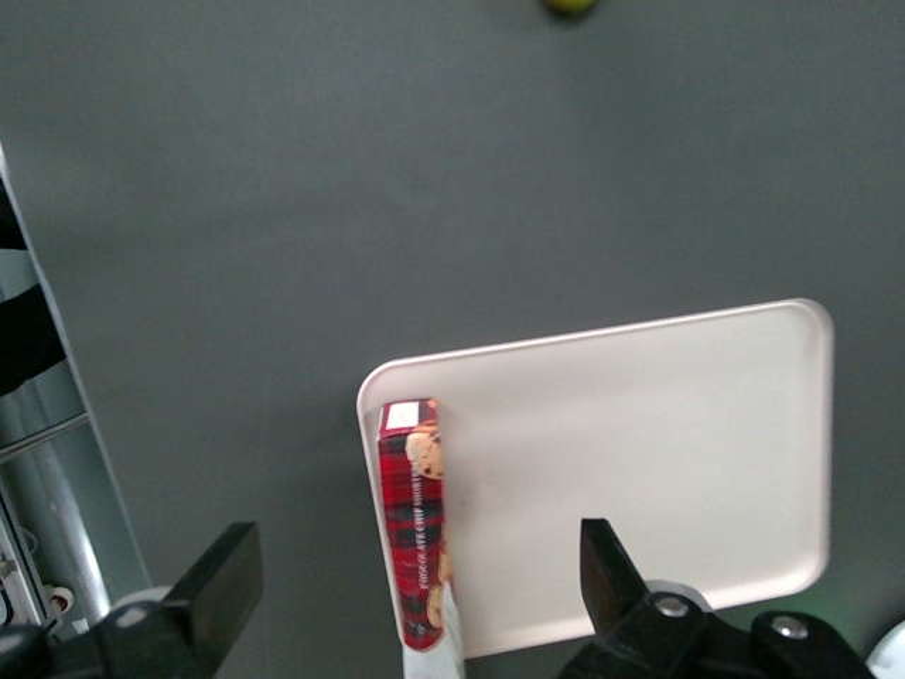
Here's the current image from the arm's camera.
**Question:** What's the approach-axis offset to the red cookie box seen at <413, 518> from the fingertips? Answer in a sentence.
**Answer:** Looking down the gripper's axis, the fingertips are behind the red cookie box seen at <413, 518> by 17.2 cm.

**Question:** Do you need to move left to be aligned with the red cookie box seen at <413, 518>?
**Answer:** Yes.

